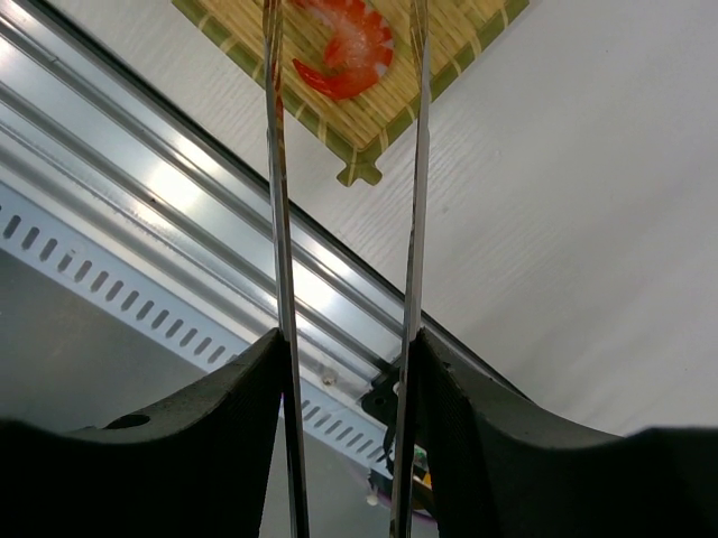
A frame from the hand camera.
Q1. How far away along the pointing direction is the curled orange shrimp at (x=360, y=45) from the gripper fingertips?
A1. 14.1 centimeters

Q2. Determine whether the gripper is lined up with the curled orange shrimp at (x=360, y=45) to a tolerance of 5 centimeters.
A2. yes

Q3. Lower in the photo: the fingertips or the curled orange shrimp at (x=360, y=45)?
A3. the fingertips

